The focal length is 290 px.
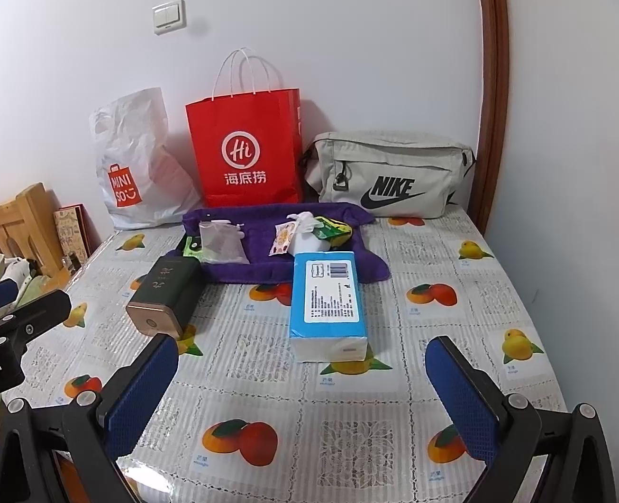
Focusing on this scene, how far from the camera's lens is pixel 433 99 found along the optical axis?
615mm

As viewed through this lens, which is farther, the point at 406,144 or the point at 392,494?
the point at 406,144

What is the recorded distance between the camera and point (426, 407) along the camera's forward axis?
0.28 metres

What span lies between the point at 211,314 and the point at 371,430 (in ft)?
0.93

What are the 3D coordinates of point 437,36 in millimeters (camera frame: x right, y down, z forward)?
(317, -526, 518)

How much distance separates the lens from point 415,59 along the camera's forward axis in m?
0.56

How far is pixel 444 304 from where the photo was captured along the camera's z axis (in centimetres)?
41.1

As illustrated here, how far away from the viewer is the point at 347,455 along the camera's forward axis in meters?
0.25

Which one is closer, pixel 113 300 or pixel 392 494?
pixel 392 494

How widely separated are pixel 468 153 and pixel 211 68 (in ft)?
2.28

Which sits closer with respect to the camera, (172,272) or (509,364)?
(509,364)

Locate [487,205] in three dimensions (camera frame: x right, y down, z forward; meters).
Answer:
(0.503, -0.130, 0.709)

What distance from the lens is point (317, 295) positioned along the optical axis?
1.196 feet

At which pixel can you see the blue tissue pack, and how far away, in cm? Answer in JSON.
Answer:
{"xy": [327, 305], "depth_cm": 34.9}

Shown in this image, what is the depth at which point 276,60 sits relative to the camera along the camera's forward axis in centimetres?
57.9

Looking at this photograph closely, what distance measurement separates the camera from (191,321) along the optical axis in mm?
409

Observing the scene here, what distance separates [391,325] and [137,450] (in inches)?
14.60

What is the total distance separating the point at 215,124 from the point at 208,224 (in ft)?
0.73
